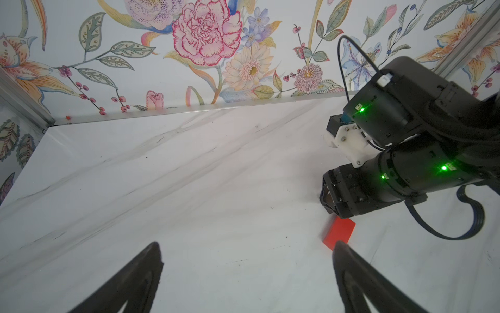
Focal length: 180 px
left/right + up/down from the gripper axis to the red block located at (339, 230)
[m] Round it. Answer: It's 0.16 metres right and 0.16 metres down.
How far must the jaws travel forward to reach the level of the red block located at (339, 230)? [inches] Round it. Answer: About 6 inches, forward only.
